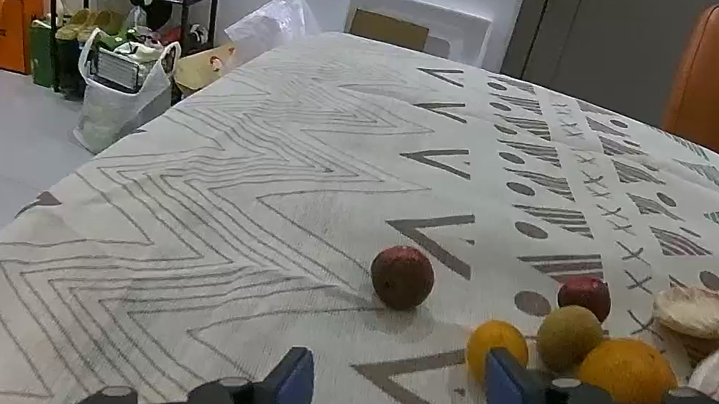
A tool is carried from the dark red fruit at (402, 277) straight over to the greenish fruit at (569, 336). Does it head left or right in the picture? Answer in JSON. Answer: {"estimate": "right"}
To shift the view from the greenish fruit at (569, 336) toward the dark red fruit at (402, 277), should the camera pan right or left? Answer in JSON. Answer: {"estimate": "left"}
